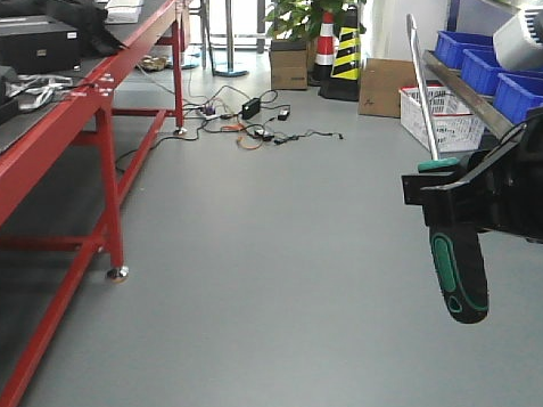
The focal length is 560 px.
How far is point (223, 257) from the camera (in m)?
2.187
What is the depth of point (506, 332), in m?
1.836
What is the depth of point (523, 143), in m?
0.294
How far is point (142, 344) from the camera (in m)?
1.789
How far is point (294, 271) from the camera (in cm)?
212.0
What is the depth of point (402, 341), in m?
1.805
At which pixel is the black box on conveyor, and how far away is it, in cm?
(31, 43), 164.8 cm
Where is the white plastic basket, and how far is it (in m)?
(457, 127), 3.114 m
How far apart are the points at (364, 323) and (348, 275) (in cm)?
24.8
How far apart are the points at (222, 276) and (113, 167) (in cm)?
56.8
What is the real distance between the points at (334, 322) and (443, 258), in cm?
156.7
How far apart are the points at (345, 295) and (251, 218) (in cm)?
62.1
